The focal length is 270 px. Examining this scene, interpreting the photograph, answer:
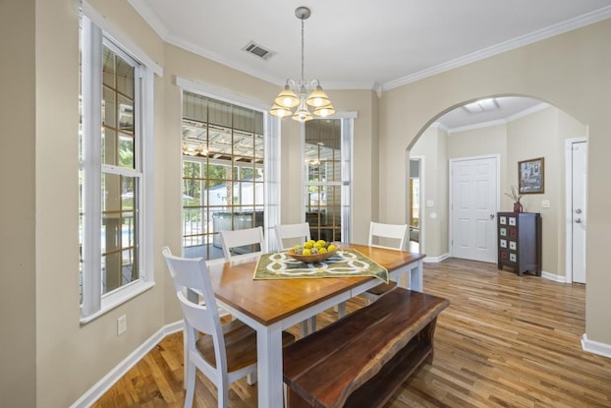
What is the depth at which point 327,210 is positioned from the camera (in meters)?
3.66

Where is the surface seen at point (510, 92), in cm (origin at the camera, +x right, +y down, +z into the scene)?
(204, -111, 266)

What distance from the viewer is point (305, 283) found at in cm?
150

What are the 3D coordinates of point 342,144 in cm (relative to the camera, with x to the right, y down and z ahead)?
(50, -81, 362)

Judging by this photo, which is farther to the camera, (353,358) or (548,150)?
(548,150)

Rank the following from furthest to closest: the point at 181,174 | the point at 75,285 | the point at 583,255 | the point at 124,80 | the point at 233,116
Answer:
the point at 583,255 > the point at 233,116 > the point at 181,174 > the point at 124,80 > the point at 75,285

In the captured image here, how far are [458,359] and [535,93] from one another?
8.09ft

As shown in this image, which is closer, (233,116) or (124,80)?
(124,80)

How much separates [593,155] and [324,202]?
2.60 meters

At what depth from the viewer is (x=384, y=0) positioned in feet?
6.79

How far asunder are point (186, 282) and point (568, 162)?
5116mm

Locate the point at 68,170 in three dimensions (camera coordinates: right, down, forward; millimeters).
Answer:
(-1362, -192, 1546)

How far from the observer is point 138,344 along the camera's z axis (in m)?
2.12

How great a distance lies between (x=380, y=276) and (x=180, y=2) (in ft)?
8.25

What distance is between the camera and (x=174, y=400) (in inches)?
65.2

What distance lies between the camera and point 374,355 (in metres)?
1.33

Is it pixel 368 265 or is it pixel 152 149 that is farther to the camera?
pixel 152 149

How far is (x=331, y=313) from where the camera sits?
2911 mm

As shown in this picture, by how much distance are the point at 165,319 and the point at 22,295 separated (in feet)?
4.27

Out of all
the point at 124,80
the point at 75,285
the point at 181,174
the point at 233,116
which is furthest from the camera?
the point at 233,116

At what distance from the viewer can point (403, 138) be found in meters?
3.46

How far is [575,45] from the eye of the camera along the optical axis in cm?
229

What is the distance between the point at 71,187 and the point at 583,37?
3.99m
